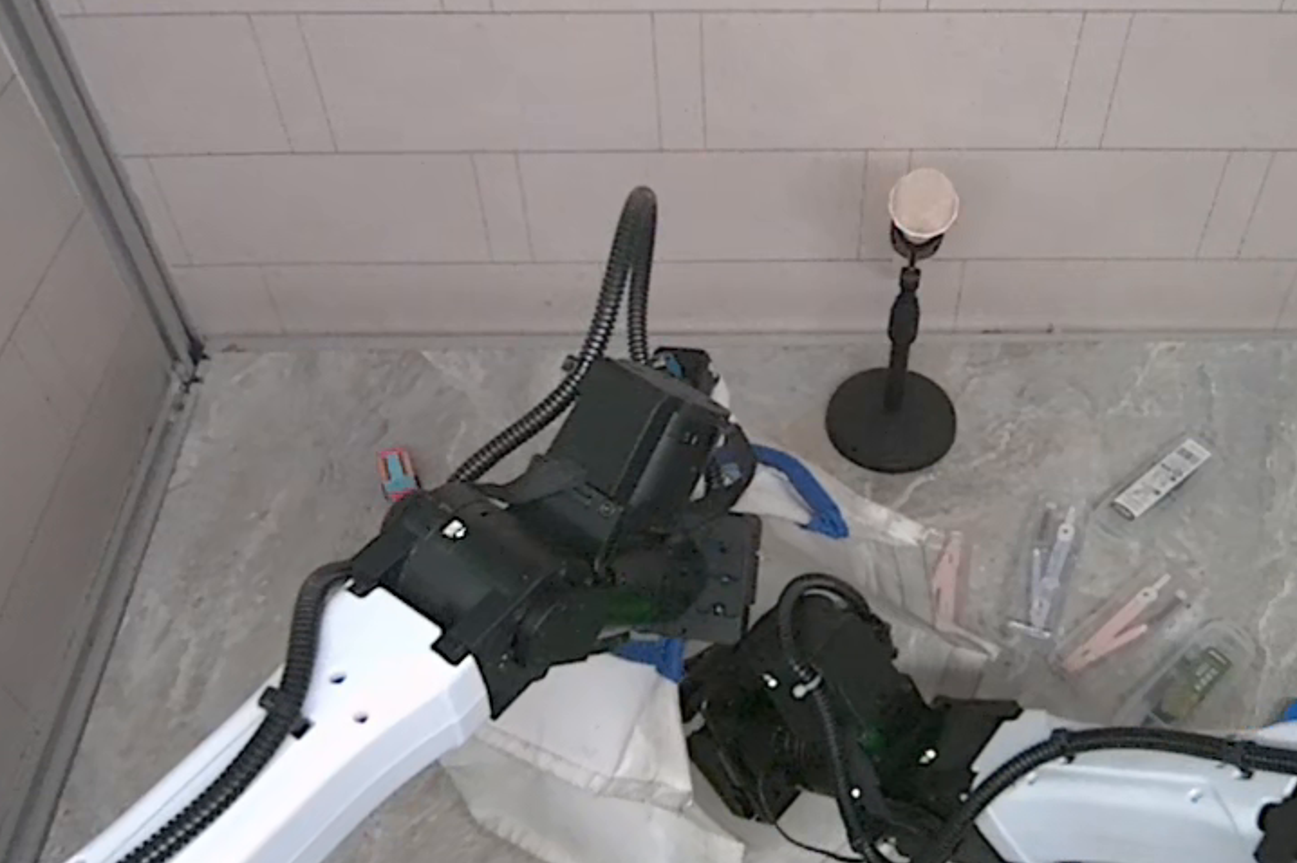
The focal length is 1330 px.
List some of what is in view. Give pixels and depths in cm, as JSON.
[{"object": "green compass in clear case", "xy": [1194, 683], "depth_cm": 98.1}, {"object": "pink compass in clear case", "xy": [1111, 634], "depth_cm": 101.6}, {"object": "black stand with pink ball", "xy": [896, 416], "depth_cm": 115.2}]
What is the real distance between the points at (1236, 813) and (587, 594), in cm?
27.1
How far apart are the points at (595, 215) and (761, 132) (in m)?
0.167
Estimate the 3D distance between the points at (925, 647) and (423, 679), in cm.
50.6
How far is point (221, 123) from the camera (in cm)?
108.3
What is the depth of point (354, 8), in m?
1.009
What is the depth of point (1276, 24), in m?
1.019
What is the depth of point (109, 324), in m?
1.147
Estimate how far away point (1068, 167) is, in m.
1.121
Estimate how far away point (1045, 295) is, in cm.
122.9
